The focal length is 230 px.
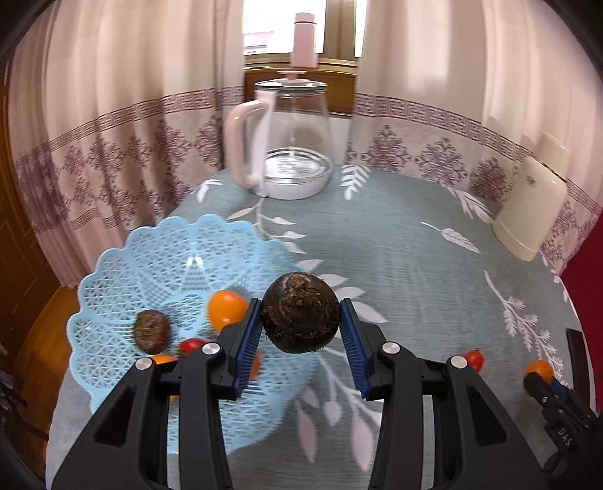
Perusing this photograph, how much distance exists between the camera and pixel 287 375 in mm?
147

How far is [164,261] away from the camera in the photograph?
216mm

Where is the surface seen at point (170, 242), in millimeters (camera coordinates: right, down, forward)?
(-135, -5, 217)

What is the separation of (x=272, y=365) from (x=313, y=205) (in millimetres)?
261

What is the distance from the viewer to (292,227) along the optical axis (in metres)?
0.314

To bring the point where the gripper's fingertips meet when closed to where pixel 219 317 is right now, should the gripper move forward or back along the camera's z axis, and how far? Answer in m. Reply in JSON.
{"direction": "forward", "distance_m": 0.044}

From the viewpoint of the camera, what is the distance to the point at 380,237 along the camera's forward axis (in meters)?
0.310

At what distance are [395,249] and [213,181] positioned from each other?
344mm

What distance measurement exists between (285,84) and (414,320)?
34.7 centimetres

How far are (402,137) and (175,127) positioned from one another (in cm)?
56.9

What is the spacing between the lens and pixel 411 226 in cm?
33.2

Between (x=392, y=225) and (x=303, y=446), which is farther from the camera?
(x=392, y=225)

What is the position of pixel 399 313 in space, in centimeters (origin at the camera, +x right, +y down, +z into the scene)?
(10.5, 7.0, 22.1)

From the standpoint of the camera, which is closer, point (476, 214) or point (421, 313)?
point (421, 313)

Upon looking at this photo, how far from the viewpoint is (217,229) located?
226 mm

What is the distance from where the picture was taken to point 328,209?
357mm

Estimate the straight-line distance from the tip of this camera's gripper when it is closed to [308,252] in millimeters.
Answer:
153

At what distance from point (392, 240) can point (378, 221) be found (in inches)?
1.75

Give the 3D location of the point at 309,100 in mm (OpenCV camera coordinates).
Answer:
(16, -219, 298)

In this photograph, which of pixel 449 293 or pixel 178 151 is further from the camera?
pixel 178 151

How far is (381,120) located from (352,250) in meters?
0.343

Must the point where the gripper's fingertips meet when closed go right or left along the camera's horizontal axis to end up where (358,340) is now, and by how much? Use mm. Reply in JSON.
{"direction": "right", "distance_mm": 24}

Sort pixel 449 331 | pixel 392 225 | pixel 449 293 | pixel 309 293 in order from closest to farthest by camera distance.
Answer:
1. pixel 309 293
2. pixel 449 331
3. pixel 449 293
4. pixel 392 225

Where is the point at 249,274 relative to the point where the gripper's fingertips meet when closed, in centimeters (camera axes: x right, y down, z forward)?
(-4.9, -0.8, 9.3)

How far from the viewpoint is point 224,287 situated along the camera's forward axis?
0.739 ft

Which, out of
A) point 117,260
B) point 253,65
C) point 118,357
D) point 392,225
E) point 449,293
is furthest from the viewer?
point 253,65

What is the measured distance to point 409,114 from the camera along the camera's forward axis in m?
0.433
